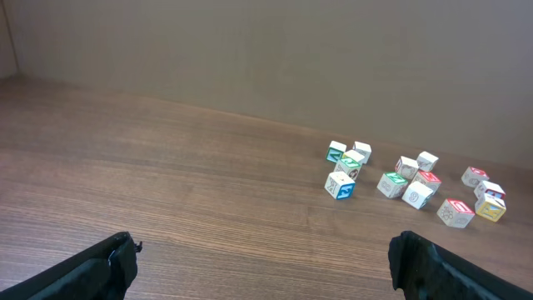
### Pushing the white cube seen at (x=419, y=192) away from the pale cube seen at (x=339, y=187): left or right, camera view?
right

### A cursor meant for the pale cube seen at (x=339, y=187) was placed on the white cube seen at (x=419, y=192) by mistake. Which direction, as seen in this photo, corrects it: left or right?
left

